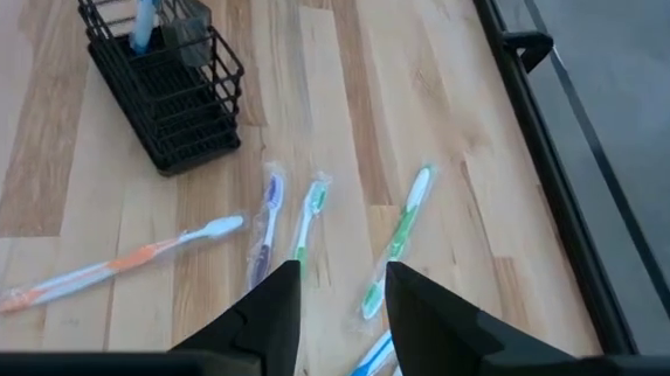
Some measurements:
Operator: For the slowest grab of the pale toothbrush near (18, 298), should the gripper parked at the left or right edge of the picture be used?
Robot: Right.
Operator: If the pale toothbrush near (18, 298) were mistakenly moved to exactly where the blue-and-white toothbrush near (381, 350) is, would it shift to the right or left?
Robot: Right.
